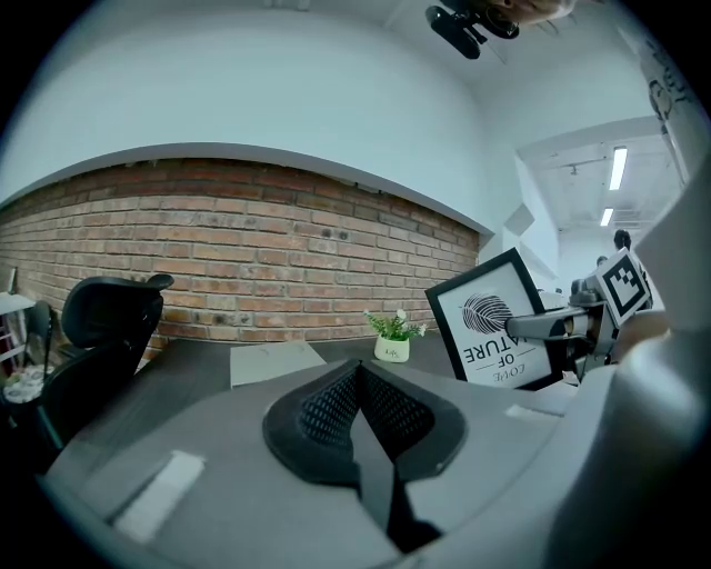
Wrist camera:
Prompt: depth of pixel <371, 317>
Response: 0.600 m

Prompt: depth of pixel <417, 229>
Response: 0.814 m

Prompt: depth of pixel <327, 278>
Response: 0.643 m

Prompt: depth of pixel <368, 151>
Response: 0.524 m

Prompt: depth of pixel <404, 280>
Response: 0.803 m

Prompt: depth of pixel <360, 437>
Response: 0.238 m

